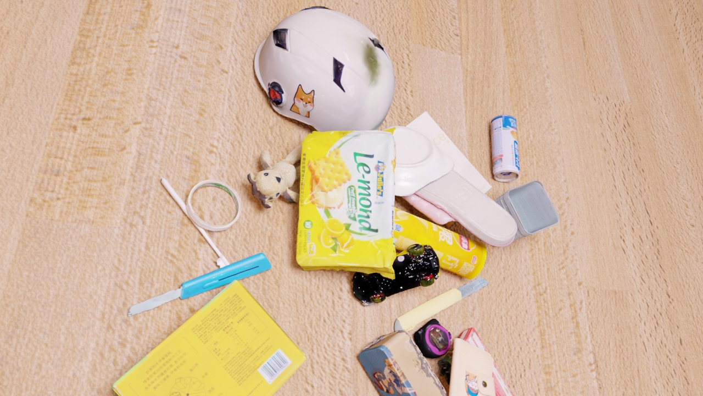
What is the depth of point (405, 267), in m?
0.826
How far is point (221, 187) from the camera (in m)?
0.798
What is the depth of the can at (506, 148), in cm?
105.1
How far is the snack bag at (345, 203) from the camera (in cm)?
82.0
